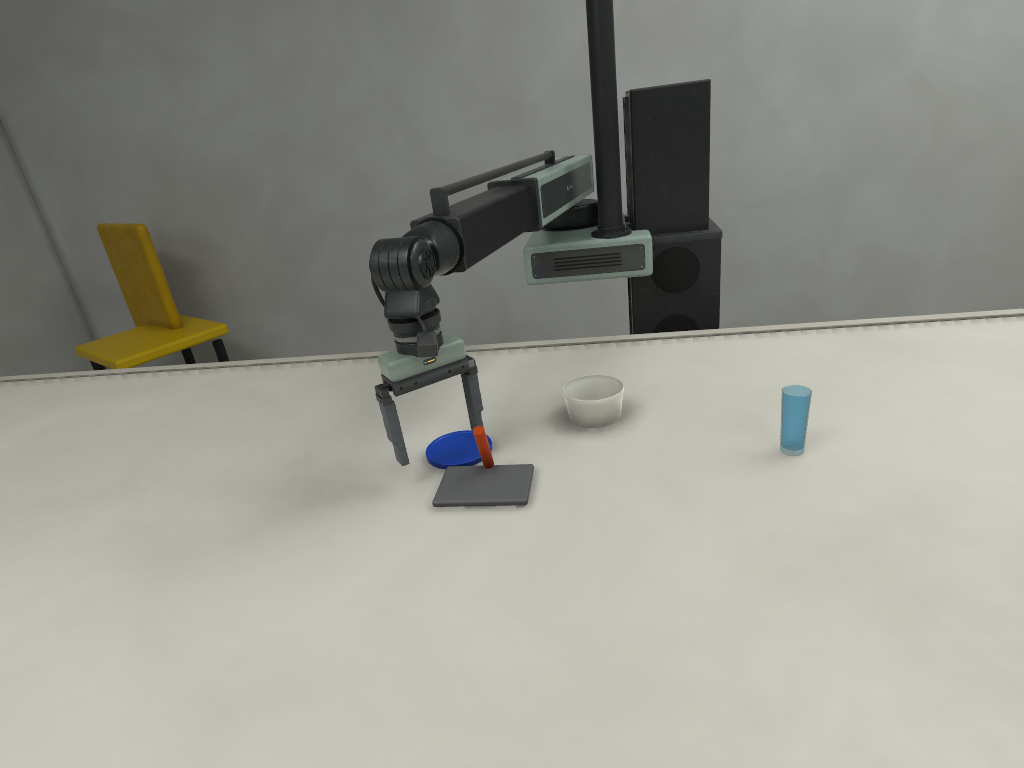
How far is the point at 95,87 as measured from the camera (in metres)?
2.693

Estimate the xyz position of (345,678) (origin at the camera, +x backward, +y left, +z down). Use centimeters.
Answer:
(-56.7, 15.8, 27.9)

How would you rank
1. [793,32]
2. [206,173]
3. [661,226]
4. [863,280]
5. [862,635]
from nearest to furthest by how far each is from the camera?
[862,635], [661,226], [793,32], [863,280], [206,173]

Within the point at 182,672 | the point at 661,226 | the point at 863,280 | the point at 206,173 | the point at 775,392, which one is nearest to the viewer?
the point at 182,672

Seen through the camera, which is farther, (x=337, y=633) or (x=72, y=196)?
(x=72, y=196)

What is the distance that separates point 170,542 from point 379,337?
89.85 inches

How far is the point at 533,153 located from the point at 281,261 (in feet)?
4.372

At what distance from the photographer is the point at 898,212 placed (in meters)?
2.474

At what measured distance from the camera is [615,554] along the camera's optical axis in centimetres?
67.8

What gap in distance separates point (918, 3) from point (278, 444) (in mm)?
2660

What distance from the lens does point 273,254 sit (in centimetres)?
291.8

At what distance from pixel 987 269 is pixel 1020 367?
6.604 ft

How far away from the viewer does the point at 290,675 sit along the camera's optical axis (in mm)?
578

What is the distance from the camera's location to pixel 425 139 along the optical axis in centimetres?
260.0

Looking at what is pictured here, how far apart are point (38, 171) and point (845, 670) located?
12.272ft

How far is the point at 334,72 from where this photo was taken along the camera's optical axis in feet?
8.316

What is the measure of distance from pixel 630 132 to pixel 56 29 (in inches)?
109.52

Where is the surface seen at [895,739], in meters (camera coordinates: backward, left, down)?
(-0.454, -0.292, 0.270)

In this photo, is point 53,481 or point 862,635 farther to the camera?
point 53,481

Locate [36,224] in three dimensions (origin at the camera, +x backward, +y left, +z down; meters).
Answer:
(-2.967, 2.361, -0.792)

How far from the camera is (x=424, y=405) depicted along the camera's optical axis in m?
1.102

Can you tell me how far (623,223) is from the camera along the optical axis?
1319 mm

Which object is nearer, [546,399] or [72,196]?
[546,399]
